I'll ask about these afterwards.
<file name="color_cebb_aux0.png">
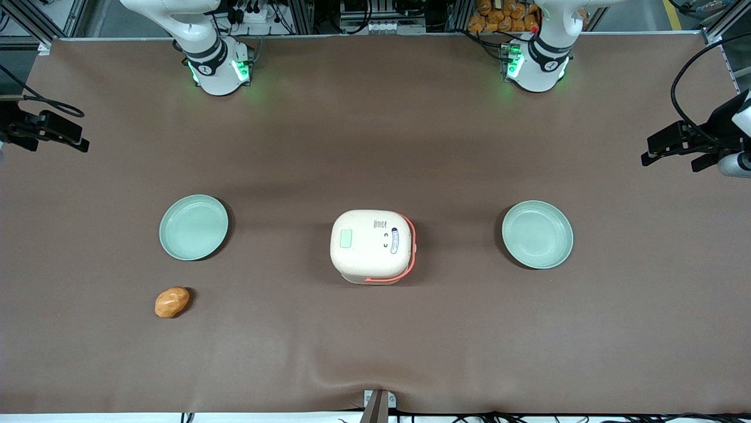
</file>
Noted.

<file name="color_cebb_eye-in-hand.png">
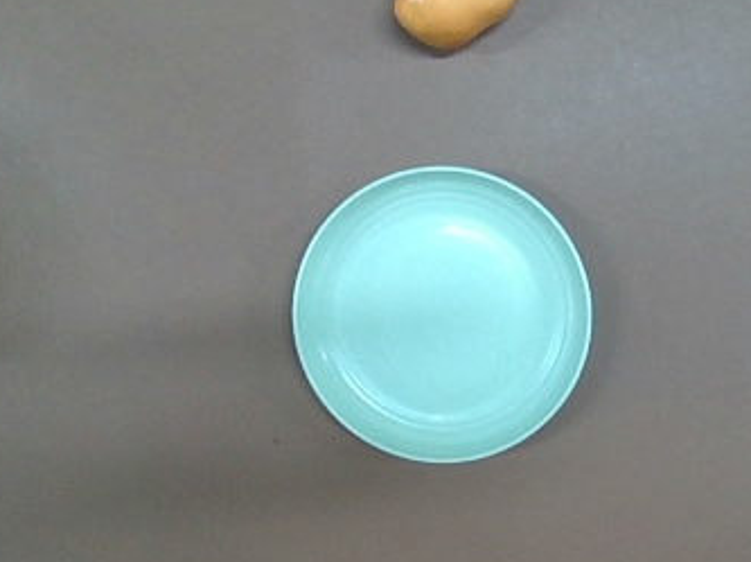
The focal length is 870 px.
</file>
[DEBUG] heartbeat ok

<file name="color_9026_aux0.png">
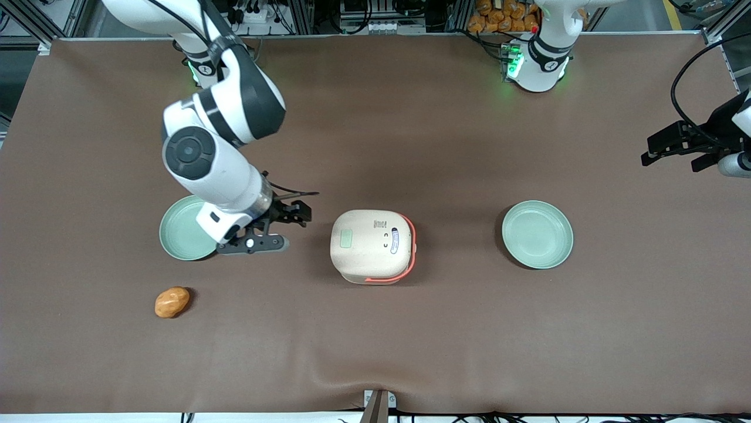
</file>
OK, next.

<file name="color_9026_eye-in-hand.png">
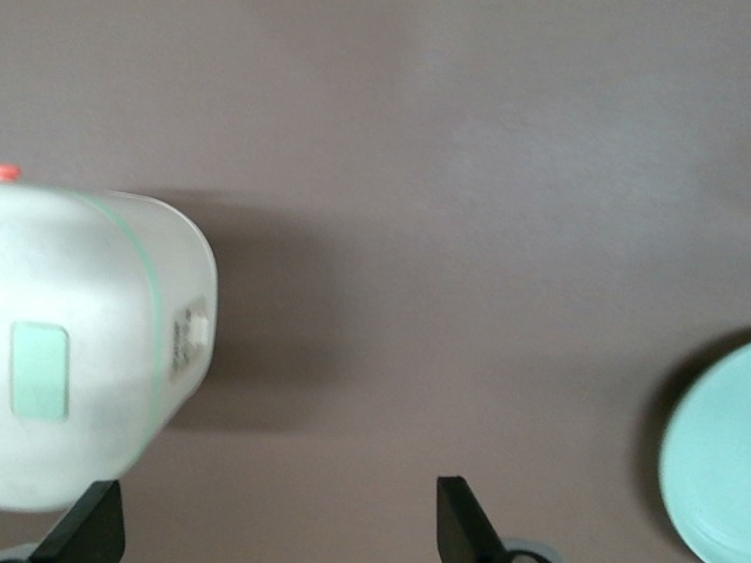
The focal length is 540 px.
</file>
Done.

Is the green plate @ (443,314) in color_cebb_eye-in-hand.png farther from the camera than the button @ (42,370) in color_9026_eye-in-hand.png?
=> Yes
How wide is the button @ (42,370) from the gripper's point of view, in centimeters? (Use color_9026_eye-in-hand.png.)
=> 2.6 cm
